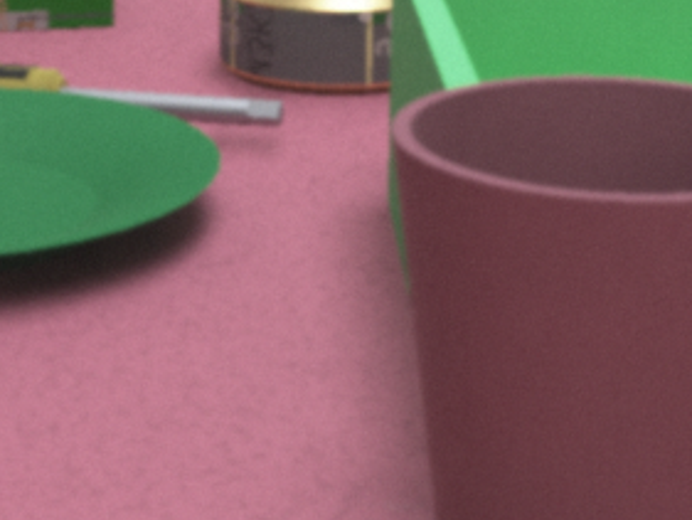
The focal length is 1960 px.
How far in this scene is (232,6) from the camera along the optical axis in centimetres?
67.3

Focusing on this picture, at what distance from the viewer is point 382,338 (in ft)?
1.52

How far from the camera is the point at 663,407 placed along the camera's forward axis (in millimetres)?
307

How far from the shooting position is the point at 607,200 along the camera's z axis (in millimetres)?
290

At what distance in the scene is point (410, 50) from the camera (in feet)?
1.58

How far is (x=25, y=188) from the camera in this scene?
1.821 feet

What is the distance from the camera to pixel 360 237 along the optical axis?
1.745 ft
